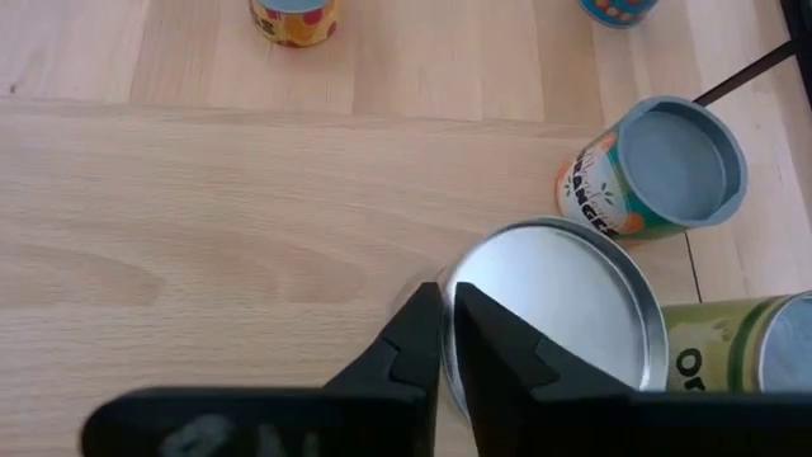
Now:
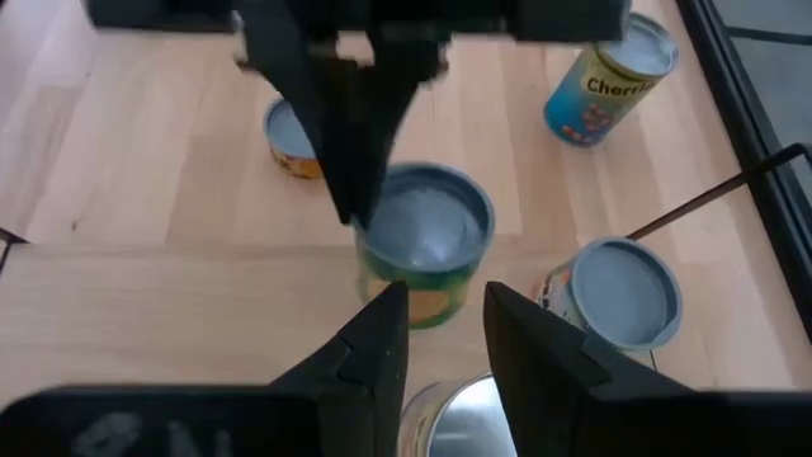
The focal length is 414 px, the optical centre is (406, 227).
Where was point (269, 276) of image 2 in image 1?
[250, 144]
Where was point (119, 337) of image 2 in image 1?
[71, 207]
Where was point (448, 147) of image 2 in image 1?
[461, 17]
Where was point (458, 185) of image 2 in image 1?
moved
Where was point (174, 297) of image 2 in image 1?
[135, 165]
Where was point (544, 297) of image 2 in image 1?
[576, 175]
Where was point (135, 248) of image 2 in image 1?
[83, 106]
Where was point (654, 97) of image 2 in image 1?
out of view
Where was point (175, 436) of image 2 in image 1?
on the gripper
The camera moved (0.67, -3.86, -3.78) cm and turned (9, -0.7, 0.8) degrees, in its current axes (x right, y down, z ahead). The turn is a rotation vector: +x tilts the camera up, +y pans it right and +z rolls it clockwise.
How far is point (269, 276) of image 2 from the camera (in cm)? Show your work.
Same point in image 1: (250, 144)
Lens distortion: small
Corrected for the turn = (250, 144) rotated by (-9, 0.7, -0.8) degrees = (258, 212)
Disparity in y = 212 - 276 = -64 px
Pixels from centre = 212 - 227 = -15 px
Depth = (focal length × move down - pixels from centre × move ahead) / disparity = (414 × (-3.86) - (-15) × (-3.78)) / (-64) = (-1598.04 - 56.7) / (-64) = -1654.74 / (-64) = 25.9 cm
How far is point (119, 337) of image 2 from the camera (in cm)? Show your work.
Same point in image 1: (71, 207)
Lens distortion: small
Corrected for the turn = (71, 207) rotated by (-9, 0.7, -0.8) degrees = (78, 277)
Disparity in y = 277 - 337 = -60 px
Pixels from centre = 277 - 227 = 50 px
Depth = (focal length × move down - pixels from centre × move ahead) / disparity = (414 × (-3.86) - 50 × (-3.78)) / (-60) = (-1598.04 - (-189)) / (-60) = -1409.04 / (-60) = 23.5 cm
